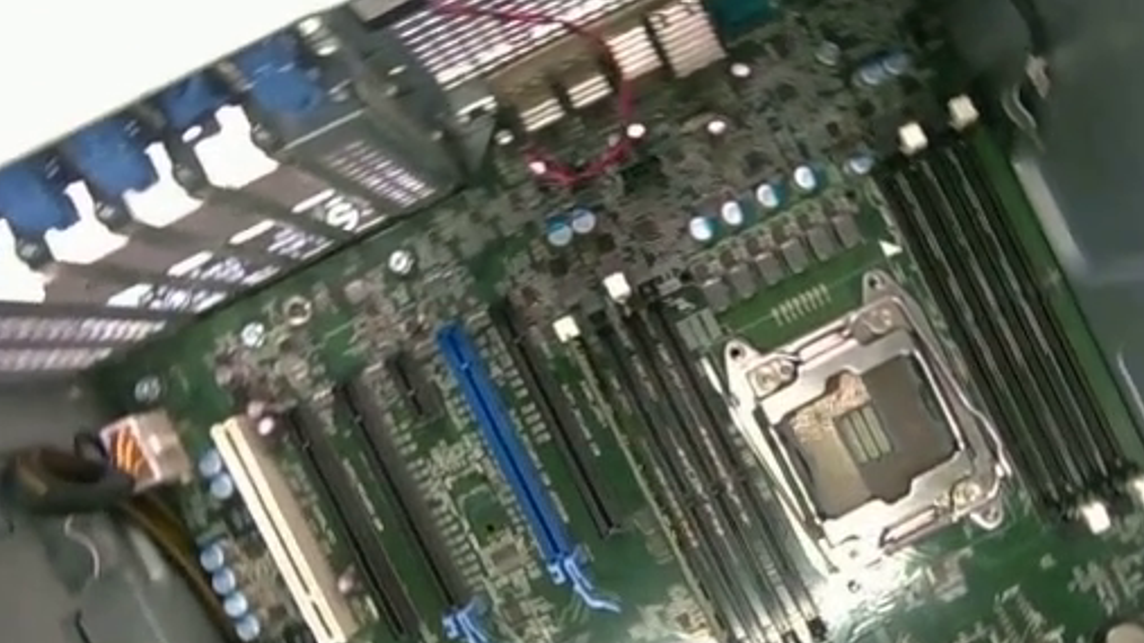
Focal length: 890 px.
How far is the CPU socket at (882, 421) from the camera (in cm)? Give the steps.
Actual size ~ 7.4 cm
Edge pixels: (778, 483), (955, 378)
Size in the image = sqrt((955 - 778)**2 + (483 - 378)**2) = 206 px
Depth = focal length * actual size / size in the image = 890 * 7.4 / 206 = 32.0 cm
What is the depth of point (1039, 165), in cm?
30.9
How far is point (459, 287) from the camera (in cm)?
31.8
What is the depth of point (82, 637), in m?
0.256
